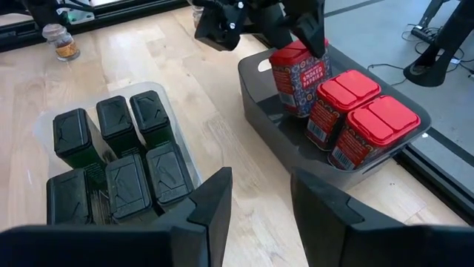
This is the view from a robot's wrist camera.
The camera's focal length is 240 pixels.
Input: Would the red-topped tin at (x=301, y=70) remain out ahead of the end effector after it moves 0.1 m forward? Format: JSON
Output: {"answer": true}
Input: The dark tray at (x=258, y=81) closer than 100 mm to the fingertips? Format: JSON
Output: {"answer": false}
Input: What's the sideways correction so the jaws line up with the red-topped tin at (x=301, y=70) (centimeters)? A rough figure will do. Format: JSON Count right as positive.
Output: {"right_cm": 6}
